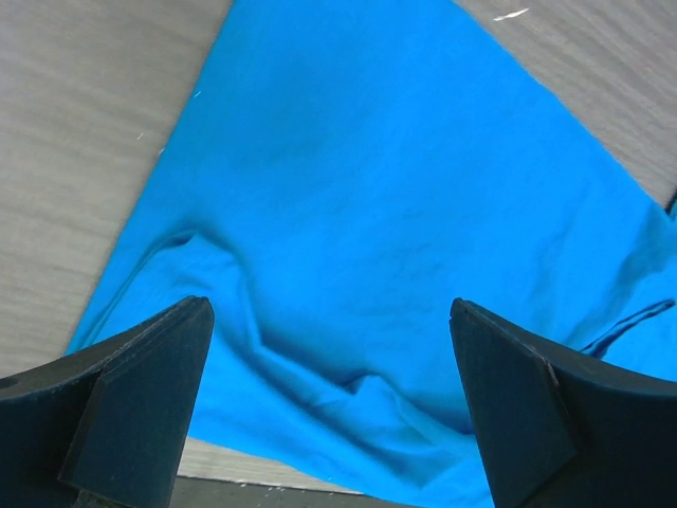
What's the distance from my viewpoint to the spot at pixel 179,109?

21.7 cm

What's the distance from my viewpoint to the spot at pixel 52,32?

19.1 cm

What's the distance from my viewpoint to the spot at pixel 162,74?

21.0 cm

